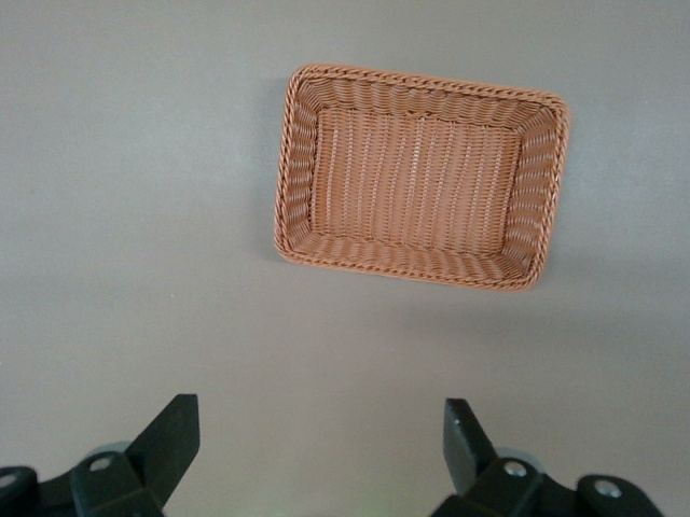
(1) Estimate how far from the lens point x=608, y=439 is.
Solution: Depth: 62.6 cm.
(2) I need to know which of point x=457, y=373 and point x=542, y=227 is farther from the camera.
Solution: Point x=457, y=373 is the farther one.
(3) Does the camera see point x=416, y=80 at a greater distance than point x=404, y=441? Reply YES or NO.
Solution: NO
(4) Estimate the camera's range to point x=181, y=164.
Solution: The depth is 58.3 cm.
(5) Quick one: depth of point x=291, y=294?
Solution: Roughly 60.8 cm from the viewpoint.
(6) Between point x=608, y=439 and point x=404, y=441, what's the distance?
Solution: Best guess: 30.7 cm.
